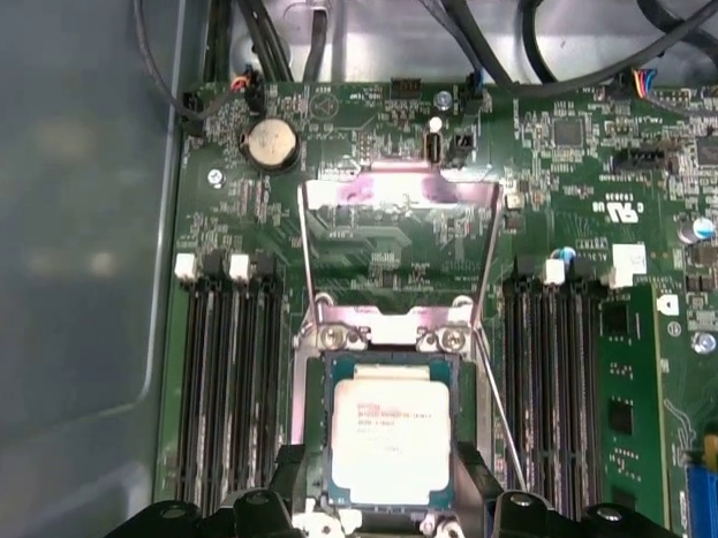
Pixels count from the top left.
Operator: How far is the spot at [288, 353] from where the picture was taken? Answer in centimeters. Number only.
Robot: 17.9
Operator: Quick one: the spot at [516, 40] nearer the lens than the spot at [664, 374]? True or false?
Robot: false
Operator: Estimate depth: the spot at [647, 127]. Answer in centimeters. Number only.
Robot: 19.1
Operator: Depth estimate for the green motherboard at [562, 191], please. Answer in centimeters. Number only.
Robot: 18.8
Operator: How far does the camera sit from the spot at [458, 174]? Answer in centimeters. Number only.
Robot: 18.9
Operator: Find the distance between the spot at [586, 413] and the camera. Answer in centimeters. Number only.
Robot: 16.9
